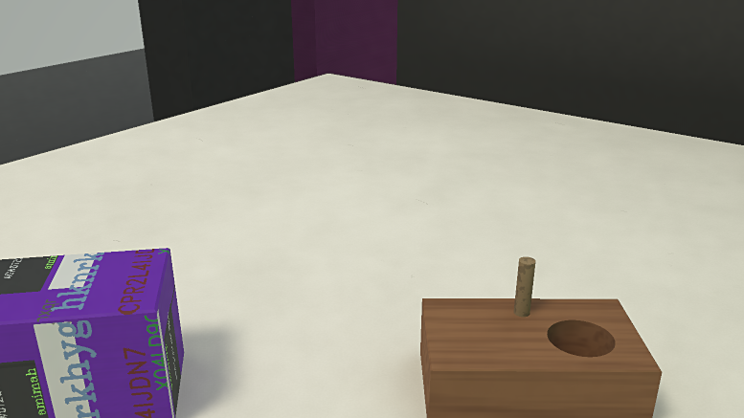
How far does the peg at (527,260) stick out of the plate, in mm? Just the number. 22
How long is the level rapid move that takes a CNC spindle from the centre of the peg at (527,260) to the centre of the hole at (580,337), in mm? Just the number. 25
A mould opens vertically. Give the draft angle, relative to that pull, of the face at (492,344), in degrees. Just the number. 90
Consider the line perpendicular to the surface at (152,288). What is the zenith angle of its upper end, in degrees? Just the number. 0
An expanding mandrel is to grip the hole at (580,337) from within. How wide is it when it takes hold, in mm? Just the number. 24
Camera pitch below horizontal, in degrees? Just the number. 23
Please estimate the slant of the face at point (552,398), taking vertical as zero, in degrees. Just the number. 0
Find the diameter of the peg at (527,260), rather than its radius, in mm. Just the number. 6
